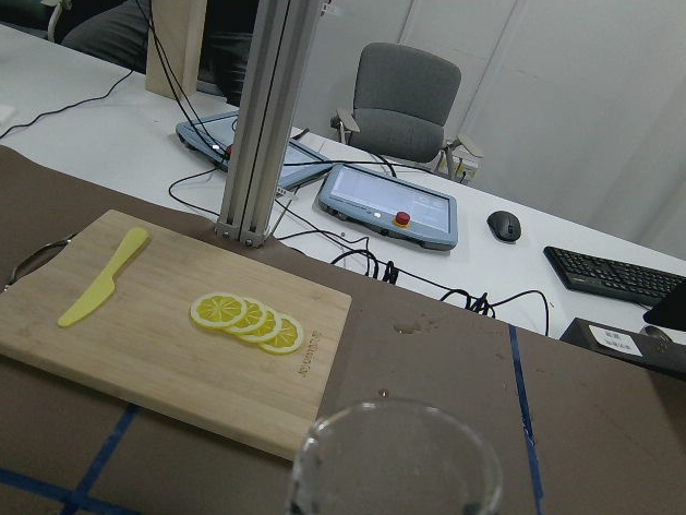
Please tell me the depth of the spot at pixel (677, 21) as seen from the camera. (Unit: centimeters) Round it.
213 centimeters
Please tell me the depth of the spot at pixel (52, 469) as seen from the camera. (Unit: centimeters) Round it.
39 centimeters
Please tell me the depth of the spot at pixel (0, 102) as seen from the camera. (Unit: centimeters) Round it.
102 centimeters
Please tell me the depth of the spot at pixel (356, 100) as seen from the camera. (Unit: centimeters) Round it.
202 centimeters
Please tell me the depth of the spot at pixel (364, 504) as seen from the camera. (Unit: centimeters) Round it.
20 centimeters
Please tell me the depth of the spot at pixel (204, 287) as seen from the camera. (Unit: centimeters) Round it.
58 centimeters
